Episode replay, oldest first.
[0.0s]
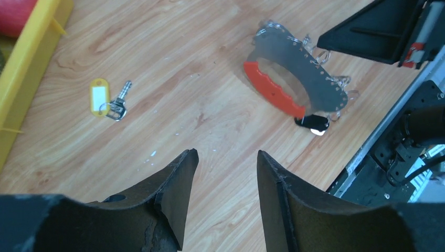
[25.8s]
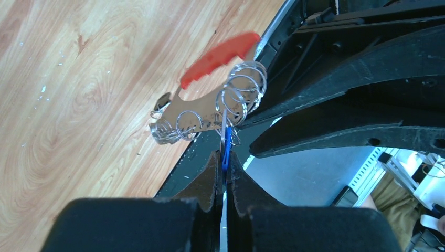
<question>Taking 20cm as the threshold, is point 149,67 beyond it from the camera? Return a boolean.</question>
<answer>True</answer>
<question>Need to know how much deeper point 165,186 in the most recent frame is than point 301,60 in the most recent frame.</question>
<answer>25.5cm.</answer>
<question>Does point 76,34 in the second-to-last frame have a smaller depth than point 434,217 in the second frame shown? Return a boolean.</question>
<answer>True</answer>
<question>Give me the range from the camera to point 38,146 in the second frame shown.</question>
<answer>30.2cm.</answer>
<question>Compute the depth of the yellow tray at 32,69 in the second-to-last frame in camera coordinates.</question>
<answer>23.9cm.</answer>
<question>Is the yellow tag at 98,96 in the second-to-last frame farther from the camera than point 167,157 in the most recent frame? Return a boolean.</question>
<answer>False</answer>
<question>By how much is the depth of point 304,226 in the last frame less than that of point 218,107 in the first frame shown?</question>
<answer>28.5cm.</answer>
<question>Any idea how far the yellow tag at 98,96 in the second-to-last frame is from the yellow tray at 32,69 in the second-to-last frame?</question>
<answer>6.7cm.</answer>
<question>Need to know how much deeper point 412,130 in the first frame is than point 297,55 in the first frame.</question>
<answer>9.3cm.</answer>
